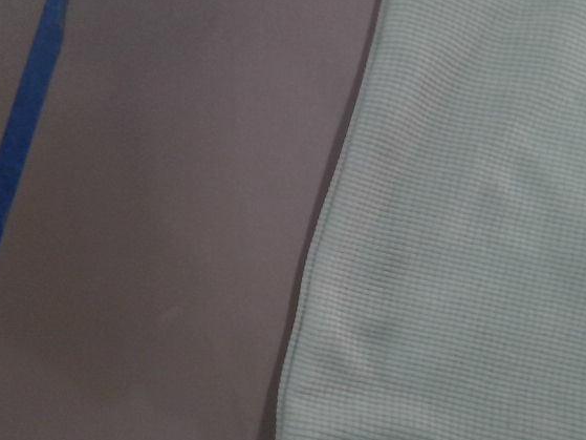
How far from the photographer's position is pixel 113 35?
0.169m

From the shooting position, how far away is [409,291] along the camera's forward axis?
0.542ft

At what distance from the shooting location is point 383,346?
163 millimetres

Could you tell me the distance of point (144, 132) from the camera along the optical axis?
0.548 ft

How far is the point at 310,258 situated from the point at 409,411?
0.060 meters

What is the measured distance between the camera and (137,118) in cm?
16.8

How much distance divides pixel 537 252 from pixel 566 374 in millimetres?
42

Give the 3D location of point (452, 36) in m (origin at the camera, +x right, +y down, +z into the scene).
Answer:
(0.054, -0.063, 0.169)

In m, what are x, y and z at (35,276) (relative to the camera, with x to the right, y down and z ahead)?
(-0.087, 0.019, 0.162)

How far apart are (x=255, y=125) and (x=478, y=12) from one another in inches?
3.41

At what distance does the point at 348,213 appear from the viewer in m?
0.165

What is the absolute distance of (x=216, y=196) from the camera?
0.545ft

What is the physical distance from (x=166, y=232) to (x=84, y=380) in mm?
56

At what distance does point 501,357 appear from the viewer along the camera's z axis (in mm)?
164

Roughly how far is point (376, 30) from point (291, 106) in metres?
0.039

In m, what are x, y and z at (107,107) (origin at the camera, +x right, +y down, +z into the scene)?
(-0.064, -0.039, 0.167)

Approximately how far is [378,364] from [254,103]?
9.8cm

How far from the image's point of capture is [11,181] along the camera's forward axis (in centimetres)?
16.4
